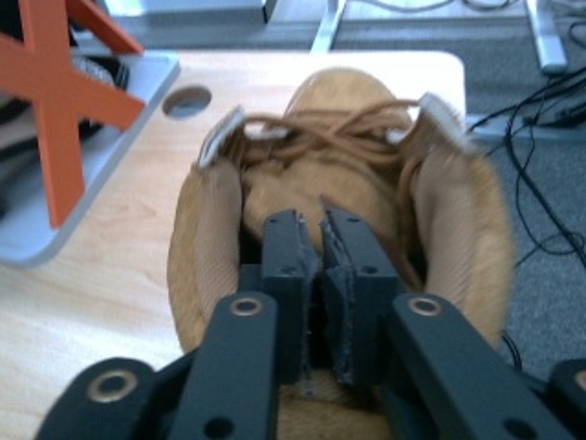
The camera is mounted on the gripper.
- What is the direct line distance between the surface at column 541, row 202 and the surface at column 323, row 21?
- 40.5 inches.
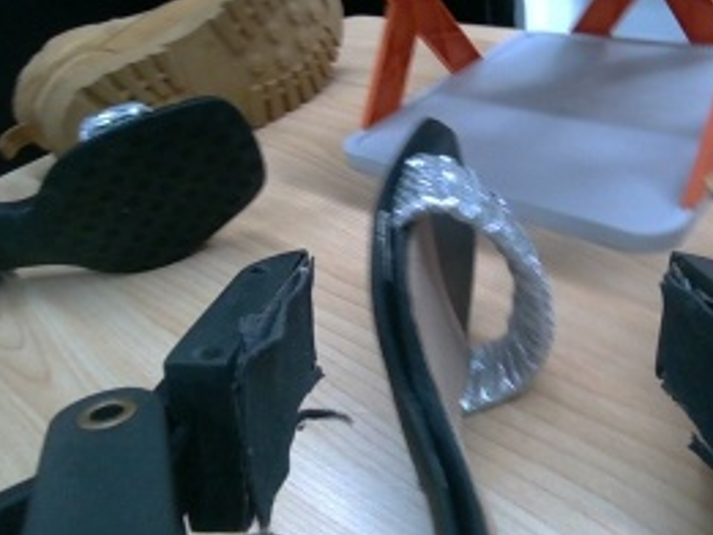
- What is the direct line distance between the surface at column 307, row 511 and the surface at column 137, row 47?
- 14.1 inches.
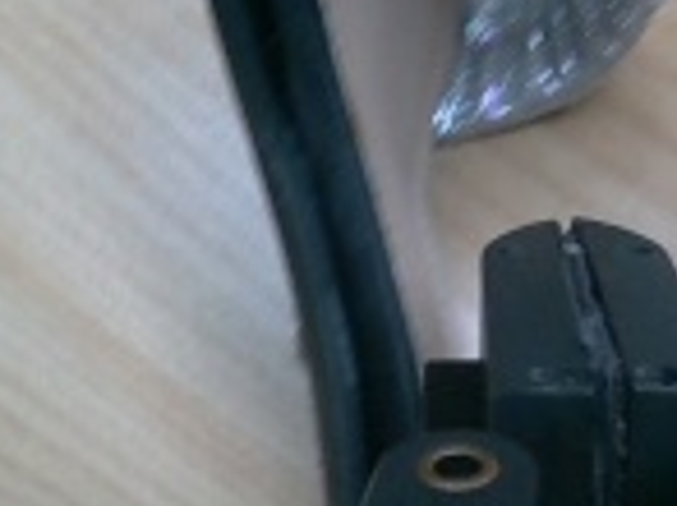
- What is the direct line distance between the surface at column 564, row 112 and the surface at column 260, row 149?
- 3.3 inches.
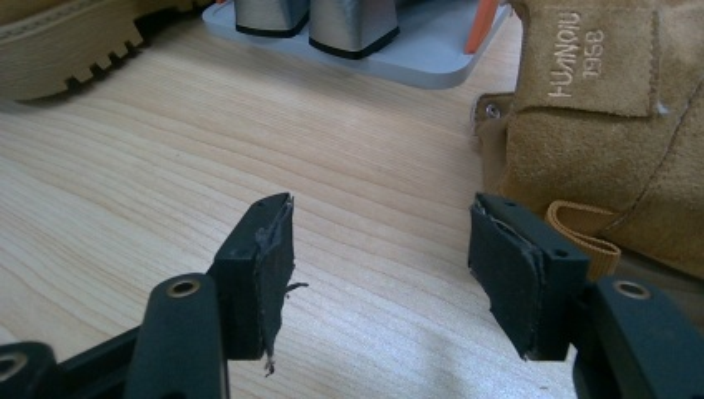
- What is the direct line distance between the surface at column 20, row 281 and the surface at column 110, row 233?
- 1.7 inches.
